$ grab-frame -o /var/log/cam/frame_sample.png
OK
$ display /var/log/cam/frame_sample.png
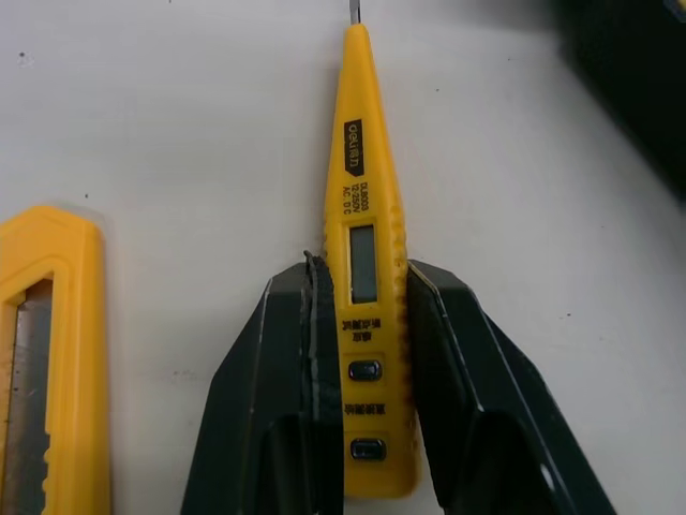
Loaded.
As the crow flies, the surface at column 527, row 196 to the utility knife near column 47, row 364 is 0.11 meters.
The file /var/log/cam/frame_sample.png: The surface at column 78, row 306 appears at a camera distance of 0.09 meters.
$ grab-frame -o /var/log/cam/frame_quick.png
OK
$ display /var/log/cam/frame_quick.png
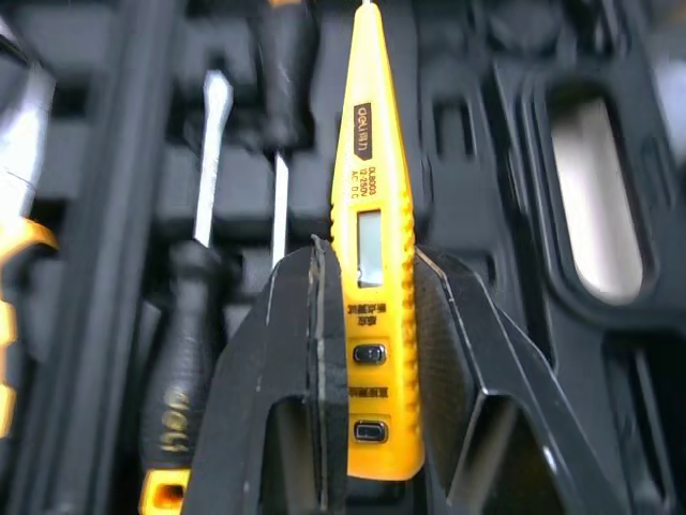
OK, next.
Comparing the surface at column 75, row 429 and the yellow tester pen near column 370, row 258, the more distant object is the surface at column 75, row 429.
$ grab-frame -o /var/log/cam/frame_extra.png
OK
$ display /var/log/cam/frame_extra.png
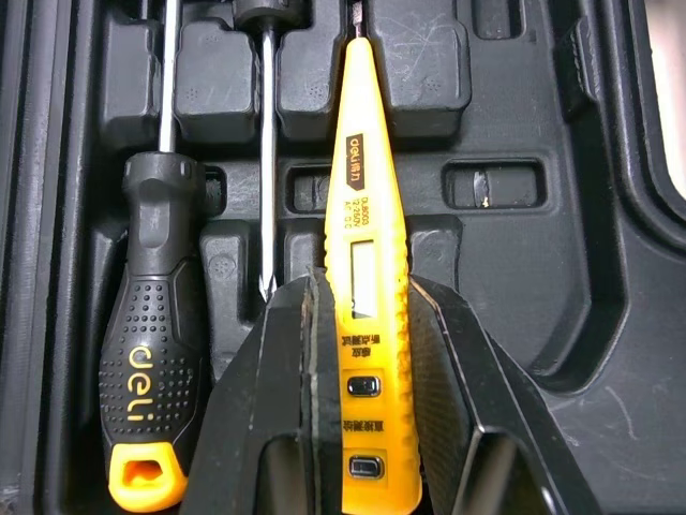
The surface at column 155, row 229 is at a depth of 0.10 meters.
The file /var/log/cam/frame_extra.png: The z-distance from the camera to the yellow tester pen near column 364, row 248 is 0.10 meters.
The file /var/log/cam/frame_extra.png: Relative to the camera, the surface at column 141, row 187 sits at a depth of 0.10 meters.
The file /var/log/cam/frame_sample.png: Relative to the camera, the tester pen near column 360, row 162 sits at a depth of 0.10 meters.
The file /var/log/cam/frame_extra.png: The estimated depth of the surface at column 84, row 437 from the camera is 0.10 meters.
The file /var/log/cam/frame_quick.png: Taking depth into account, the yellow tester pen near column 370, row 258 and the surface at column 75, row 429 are 0.10 meters apart.
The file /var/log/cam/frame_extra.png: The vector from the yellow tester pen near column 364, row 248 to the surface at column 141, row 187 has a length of 0.06 meters.
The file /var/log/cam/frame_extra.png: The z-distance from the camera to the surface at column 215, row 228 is 0.11 meters.
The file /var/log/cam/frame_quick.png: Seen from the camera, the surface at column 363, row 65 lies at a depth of 0.11 meters.
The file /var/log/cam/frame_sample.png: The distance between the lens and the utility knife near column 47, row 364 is 0.09 meters.
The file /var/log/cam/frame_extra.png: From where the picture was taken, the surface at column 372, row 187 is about 0.10 meters away.
